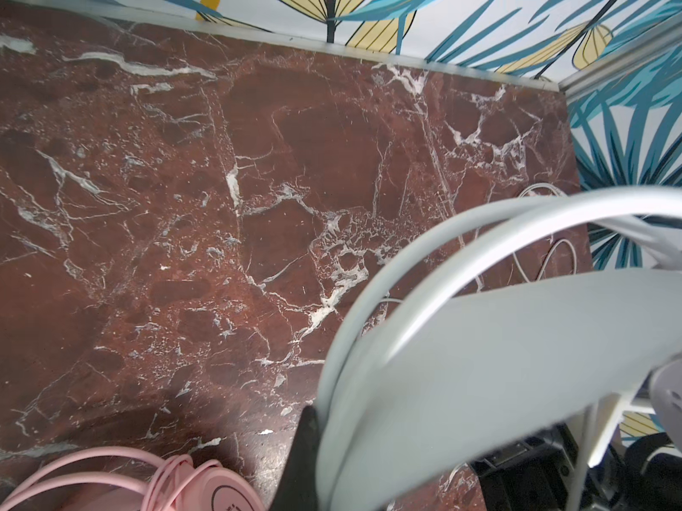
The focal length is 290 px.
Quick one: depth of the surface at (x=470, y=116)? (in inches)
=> Approx. 18.5 in
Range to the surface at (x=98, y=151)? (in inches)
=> Approx. 10.1 in
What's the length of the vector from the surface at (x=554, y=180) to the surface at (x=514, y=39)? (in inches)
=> Approx. 9.4 in
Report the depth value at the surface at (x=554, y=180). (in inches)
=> Approx. 21.7 in
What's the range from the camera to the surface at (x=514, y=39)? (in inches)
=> Approx. 18.2 in
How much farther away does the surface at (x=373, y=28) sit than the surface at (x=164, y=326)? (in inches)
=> Approx. 4.8 in
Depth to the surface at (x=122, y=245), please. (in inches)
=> Approx. 10.2 in
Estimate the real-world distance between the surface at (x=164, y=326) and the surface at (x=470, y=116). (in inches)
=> Approx. 19.9 in
